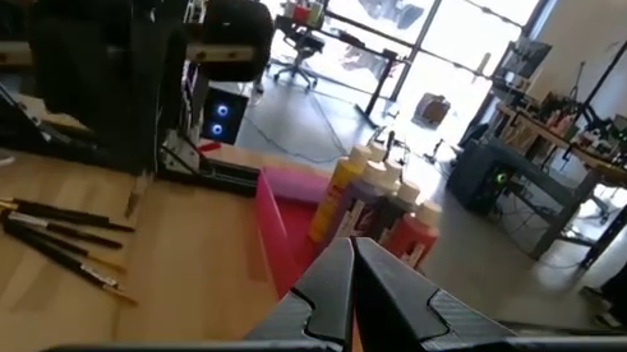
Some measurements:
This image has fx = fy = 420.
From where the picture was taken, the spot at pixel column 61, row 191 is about 21 inches away.
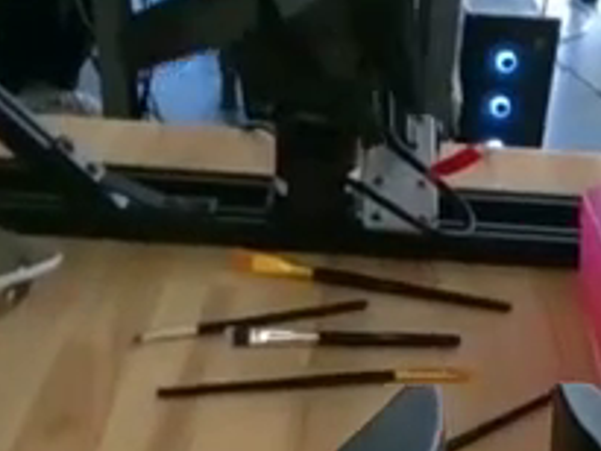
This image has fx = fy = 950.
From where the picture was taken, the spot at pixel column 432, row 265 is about 25 inches away.
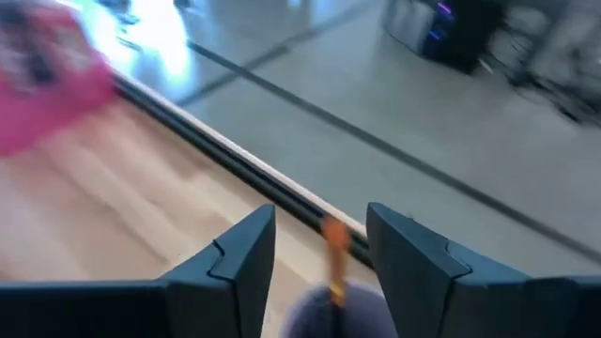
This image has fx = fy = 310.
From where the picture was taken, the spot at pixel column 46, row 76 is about 17 inches away.
